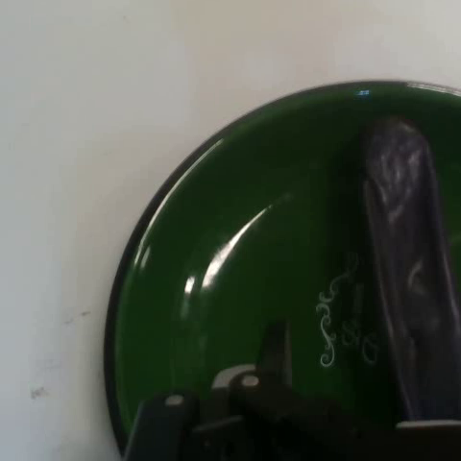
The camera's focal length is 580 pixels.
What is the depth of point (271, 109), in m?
0.26
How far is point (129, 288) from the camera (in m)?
0.23
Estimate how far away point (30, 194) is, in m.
0.27
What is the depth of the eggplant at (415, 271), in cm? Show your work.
True size ≈ 2.8 cm
Opposite edges: (378, 279), (448, 265)
Size in the image = √((448 - 378)² + (279 - 265)²) = 71 px
Distance from the camera = focal length · true size / size in the image = 580 · 2.8 / 71 = 22.9 cm
